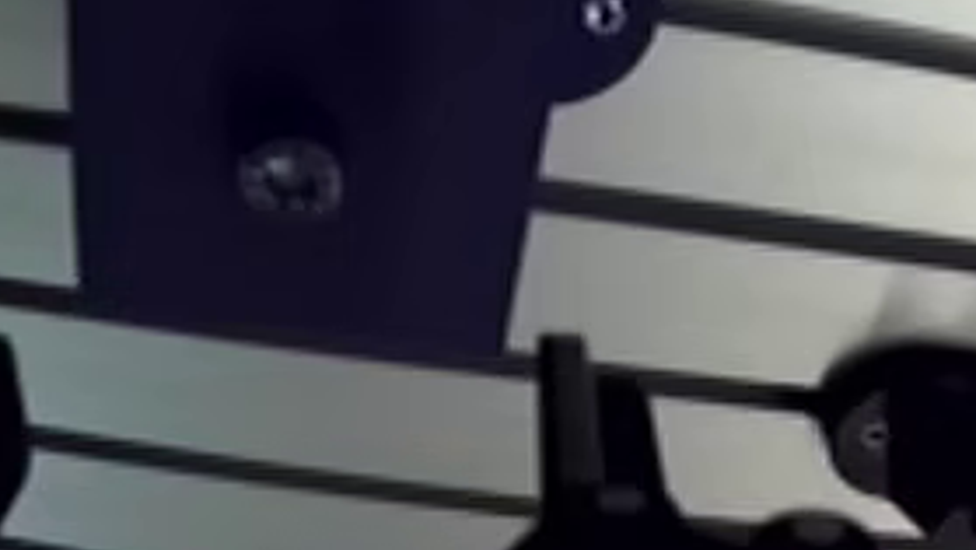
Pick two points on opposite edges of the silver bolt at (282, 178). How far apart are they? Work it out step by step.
Actual size ~ 1.5 cm
Opposite edges: (239, 178), (341, 178)
Size in the image = 341 - 239 = 102 px
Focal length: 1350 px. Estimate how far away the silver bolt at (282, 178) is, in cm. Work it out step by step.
Distance = focal length * actual size / size in the image = 1350 * 1.5 / 102 = 19.9 cm
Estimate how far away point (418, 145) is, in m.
0.204
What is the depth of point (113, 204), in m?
0.212
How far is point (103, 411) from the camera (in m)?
0.338
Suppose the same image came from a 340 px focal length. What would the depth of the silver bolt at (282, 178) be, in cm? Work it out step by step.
Distance = focal length * actual size / size in the image = 340 * 1.5 / 102 = 5.0 cm
